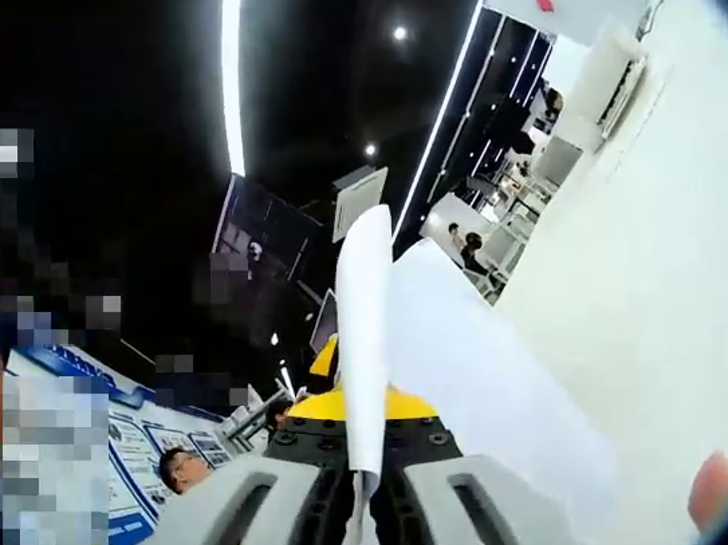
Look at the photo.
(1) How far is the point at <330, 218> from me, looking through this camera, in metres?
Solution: 3.651 m.
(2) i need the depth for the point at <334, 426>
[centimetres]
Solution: 7.8 cm.
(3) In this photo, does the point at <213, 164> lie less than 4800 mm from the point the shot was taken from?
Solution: Yes.
